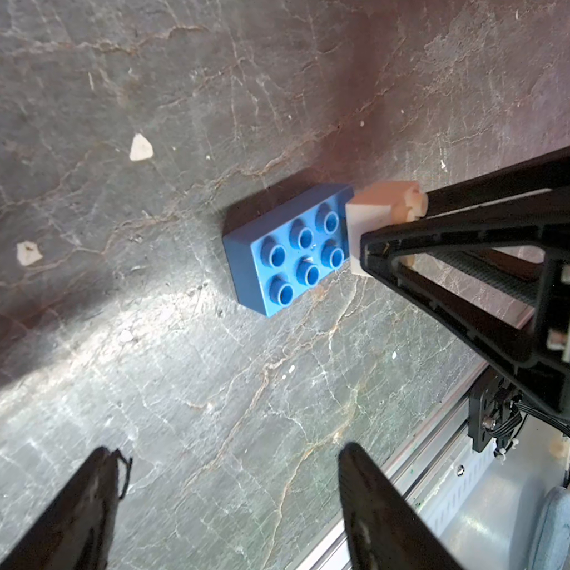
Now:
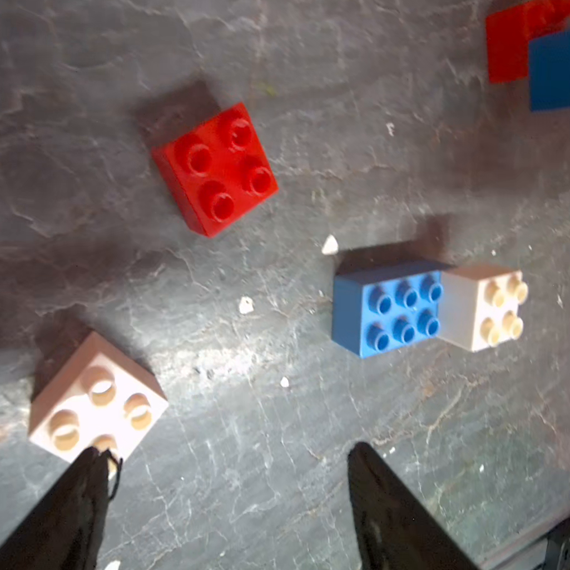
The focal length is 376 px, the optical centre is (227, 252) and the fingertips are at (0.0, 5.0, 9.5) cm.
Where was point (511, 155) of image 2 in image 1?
[361, 1]
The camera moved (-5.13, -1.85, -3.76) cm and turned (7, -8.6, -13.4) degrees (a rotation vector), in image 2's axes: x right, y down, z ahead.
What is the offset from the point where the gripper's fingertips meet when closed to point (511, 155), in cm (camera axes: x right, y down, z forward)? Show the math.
Match in image 1: (361, 1)
Lens distortion: small, but non-square pixels can throw off triangulation
Depth by eye ≈ 22.0 cm
Right of the camera ≈ 16.7 cm
Down from the camera ≈ -5.3 cm
From the fingertips = (right, down, depth) - fingertips = (16.7, -5.3, 22.0) - (0.0, 5.0, 9.5) = (16.7, -10.3, 12.5) cm
Is that point where the fingertips would close? no
